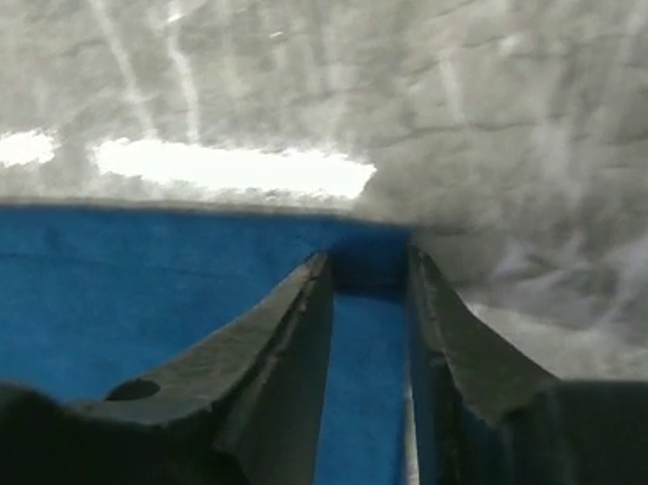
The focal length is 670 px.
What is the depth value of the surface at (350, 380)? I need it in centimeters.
Around 17.2 cm

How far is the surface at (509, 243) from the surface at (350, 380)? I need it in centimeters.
Around 5.8 cm

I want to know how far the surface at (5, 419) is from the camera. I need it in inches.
Around 1.5 in

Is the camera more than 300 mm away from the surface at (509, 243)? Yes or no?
No

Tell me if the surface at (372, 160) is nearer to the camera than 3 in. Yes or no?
No

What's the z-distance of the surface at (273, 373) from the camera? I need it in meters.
Around 0.095 m

